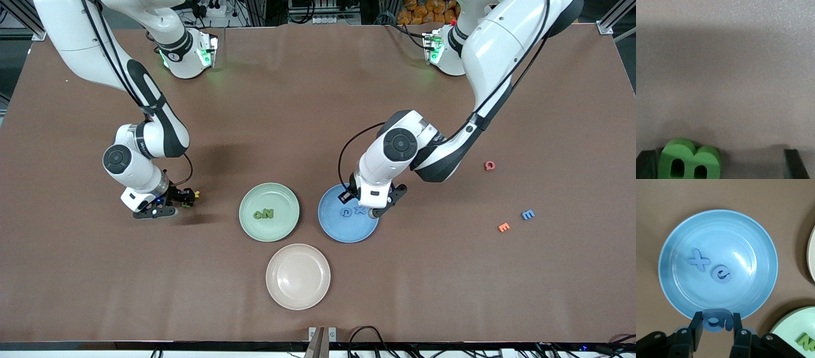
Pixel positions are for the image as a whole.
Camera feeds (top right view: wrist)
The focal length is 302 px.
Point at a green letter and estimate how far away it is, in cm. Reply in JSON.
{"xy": [690, 166], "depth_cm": 15.0}
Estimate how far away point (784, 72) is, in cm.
15.2
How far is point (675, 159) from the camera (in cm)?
15.3
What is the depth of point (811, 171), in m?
0.16
